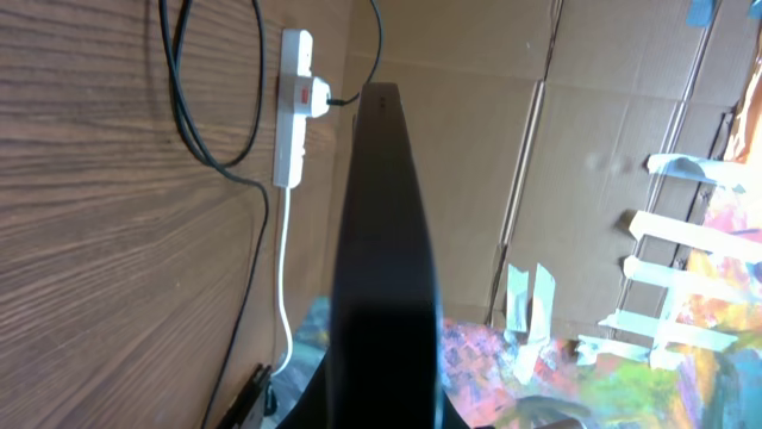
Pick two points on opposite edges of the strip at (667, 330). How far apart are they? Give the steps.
Real size ≈ 29.5 cm
Edge pixels: (607, 317), (729, 345)
Size in the image = √((729 - 607)² + (345 - 317)²) = 125 px
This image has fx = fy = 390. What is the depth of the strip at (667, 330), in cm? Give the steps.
Distance = focal length × real size / size in the image = 390 × 29.5 / 125 = 92.0 cm
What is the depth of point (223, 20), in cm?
34.3
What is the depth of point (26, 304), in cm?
20.0
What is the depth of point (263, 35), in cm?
42.5
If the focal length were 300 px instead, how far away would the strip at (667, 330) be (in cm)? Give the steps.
Distance = focal length × real size / size in the image = 300 × 29.5 / 125 = 70.8 cm
